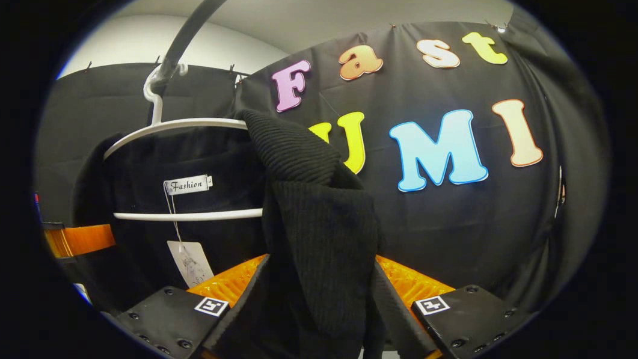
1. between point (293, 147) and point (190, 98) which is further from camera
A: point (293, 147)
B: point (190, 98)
B
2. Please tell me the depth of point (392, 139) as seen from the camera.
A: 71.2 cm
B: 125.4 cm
A
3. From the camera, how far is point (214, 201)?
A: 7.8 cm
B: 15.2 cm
B
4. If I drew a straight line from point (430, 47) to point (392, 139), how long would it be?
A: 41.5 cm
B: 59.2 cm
B
